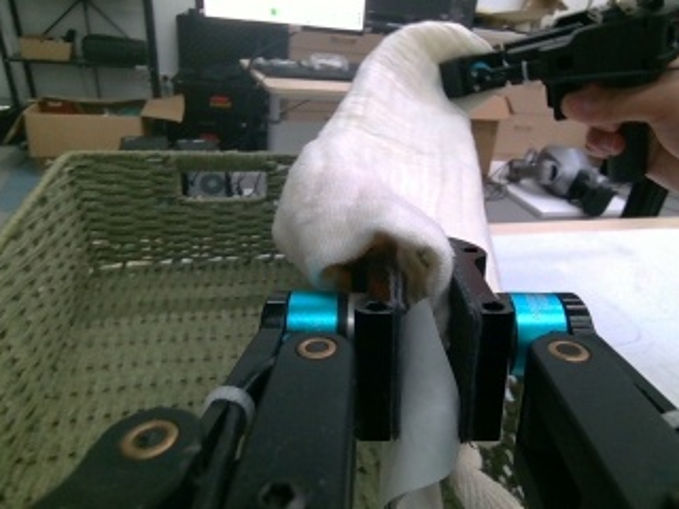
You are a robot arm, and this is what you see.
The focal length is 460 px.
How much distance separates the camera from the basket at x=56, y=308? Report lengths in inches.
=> It's 13.5 inches away.
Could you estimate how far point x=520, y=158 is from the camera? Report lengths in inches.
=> That's 119.4 inches.
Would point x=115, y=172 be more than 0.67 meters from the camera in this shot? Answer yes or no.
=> no
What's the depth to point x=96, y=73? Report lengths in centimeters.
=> Somewhere near 285.8 centimeters.
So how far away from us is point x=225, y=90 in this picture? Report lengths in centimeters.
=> 264.4 centimeters or so.
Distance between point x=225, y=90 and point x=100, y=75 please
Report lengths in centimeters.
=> Best guess: 84.2 centimeters.
